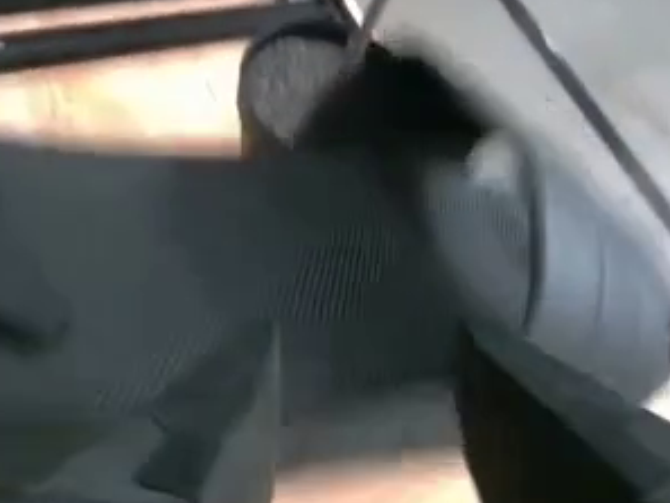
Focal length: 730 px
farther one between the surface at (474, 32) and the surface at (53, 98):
The surface at (474, 32).
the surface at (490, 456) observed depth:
0.091 m.
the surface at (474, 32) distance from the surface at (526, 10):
0.242 m.
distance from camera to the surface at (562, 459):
0.073 m.
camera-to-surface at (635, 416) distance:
0.075 m.
